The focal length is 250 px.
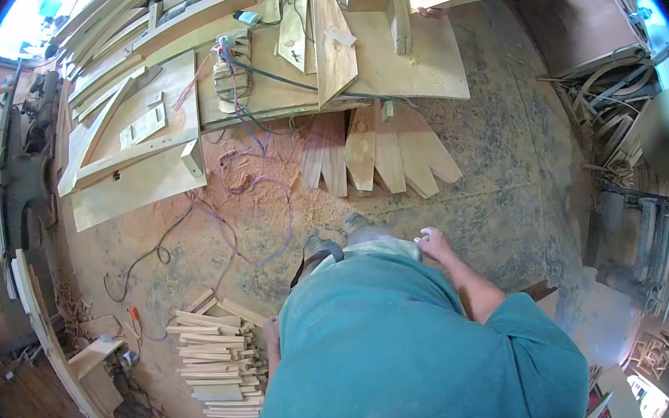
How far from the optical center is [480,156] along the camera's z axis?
1349 millimetres

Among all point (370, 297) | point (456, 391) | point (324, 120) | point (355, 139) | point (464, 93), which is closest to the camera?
point (456, 391)

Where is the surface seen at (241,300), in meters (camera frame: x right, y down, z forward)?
(-0.575, 0.558, 1.407)

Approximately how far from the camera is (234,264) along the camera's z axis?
1.41 metres

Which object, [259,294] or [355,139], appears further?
[259,294]

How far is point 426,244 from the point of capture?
644 millimetres

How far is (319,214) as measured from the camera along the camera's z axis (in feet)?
4.52

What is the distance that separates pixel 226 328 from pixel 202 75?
53.31 inches

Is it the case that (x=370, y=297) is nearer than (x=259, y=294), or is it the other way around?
(x=370, y=297)

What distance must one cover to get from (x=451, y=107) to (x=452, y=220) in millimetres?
683

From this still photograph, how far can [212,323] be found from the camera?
1.34 meters

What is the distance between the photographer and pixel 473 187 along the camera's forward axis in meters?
1.36

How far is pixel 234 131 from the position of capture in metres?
1.35

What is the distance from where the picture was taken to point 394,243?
23.86 inches

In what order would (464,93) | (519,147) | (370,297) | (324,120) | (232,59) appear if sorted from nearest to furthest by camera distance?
(370,297)
(232,59)
(464,93)
(324,120)
(519,147)

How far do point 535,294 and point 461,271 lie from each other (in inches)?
66.01

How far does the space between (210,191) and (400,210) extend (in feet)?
3.65

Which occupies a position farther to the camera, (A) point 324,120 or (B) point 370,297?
(A) point 324,120

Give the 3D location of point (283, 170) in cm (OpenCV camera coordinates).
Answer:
(-28.0, -21.5, 137.0)

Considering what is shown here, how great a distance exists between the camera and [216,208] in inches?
54.74

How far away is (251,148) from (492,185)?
1.47 meters

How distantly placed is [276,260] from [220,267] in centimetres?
36.5

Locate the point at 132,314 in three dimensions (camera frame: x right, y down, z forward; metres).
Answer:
(-1.658, 0.831, 1.437)
